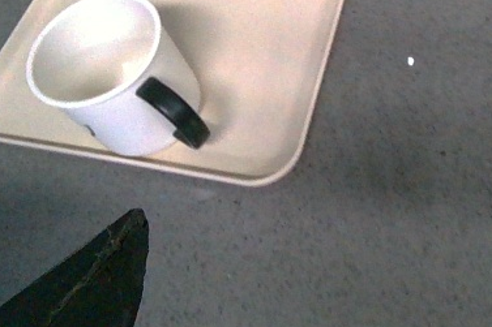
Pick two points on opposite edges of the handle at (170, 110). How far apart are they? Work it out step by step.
Physical span: about 5.5 cm
Edges: (143, 83), (202, 142)
Span in pixels = sqrt((202 - 143)^2 + (142 - 83)^2) = 83 px
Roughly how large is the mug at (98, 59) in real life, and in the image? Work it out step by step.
Physical span: about 12.0 cm
Edges: (68, 7), (153, 152)
Span in pixels = sqrt((153 - 68)^2 + (152 - 7)^2) = 168 px
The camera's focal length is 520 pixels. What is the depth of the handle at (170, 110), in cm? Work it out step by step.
Distance = focal length * physical span / span in pixels = 520 * 5.5 / 83 = 34.5 cm
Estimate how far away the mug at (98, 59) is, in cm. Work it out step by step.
Distance = focal length * physical span / span in pixels = 520 * 12.0 / 168 = 37.1 cm
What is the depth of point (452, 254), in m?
0.313
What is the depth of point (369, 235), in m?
0.328
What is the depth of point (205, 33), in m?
0.447
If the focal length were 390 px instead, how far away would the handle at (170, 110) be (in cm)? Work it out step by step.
Distance = focal length * physical span / span in pixels = 390 * 5.5 / 83 = 25.8 cm
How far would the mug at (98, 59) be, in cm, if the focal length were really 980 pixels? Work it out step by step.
Distance = focal length * physical span / span in pixels = 980 * 12.0 / 168 = 70.0 cm
